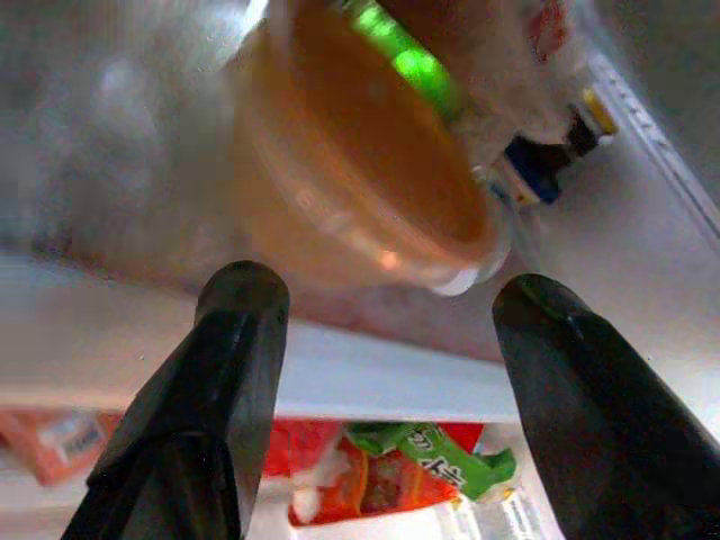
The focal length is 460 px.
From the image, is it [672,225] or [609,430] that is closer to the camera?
[609,430]

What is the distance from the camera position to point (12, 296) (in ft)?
0.30

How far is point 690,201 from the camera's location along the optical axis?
1.412 feet

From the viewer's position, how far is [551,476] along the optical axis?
78mm

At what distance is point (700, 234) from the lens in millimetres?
415

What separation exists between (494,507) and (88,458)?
0.40 m

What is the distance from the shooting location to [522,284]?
0.10 meters

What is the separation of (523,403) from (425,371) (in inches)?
3.74

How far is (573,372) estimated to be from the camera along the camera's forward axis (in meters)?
0.07

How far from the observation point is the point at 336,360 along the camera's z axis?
0.15 metres

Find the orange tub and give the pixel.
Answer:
(348, 169)

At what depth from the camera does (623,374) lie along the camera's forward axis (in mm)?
65

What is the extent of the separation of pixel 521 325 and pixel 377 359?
0.08 metres

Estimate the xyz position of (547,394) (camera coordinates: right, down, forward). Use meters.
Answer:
(0.032, 0.022, 0.079)

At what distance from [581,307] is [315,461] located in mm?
296

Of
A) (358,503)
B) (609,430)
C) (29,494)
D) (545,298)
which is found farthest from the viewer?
(358,503)

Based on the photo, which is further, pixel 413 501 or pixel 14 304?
pixel 413 501

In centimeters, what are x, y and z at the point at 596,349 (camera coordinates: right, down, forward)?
(3.6, 1.3, 7.0)
